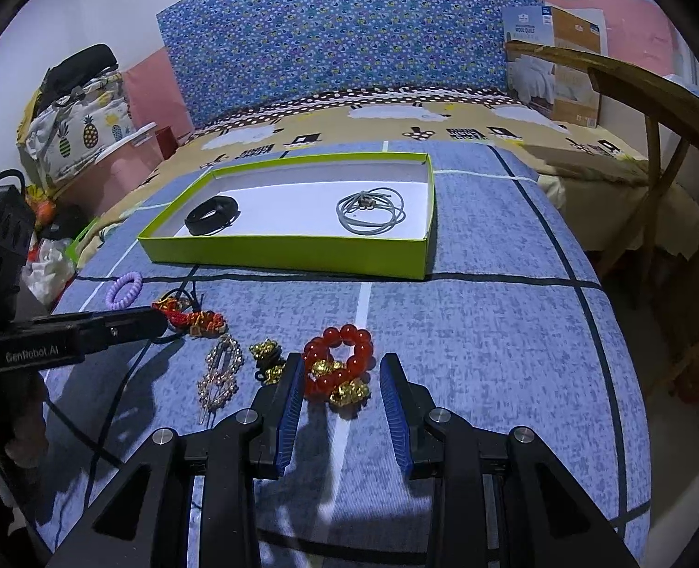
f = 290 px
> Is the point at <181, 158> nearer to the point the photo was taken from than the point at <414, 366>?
No.
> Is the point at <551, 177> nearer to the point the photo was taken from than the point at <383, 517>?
No.
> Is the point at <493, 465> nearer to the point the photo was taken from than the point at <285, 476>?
Yes.
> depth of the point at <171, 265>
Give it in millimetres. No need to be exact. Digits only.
242
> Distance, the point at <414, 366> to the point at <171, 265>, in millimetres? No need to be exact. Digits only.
240
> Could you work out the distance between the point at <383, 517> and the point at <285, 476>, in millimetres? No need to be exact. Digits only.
49
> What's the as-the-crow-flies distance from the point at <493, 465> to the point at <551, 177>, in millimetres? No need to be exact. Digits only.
569
